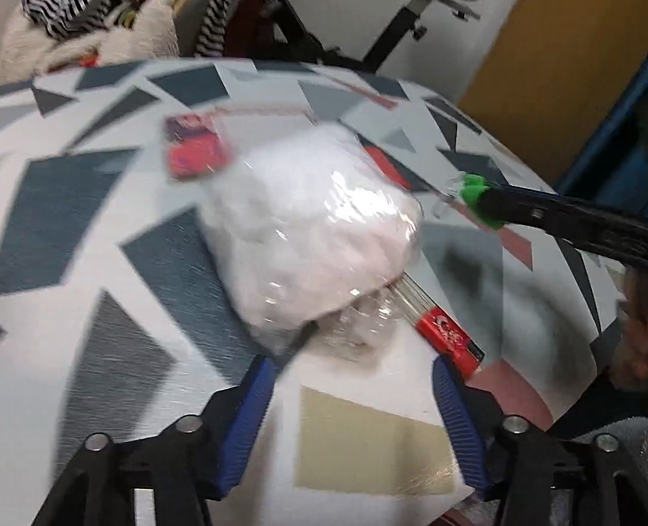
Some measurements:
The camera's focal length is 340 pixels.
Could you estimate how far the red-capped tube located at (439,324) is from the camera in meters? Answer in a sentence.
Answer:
The depth is 0.193 meters.
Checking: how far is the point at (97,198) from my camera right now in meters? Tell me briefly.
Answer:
Somewhere near 0.197 meters.
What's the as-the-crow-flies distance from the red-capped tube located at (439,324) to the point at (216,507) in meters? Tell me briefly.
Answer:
0.159 meters or so.
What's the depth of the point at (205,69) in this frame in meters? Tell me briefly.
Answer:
0.389 meters.
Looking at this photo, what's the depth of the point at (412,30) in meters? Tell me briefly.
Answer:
Maybe 0.790 meters.
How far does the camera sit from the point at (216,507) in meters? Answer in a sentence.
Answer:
It's about 0.109 meters away.
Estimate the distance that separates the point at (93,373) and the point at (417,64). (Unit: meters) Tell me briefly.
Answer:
Approximately 1.302 meters.
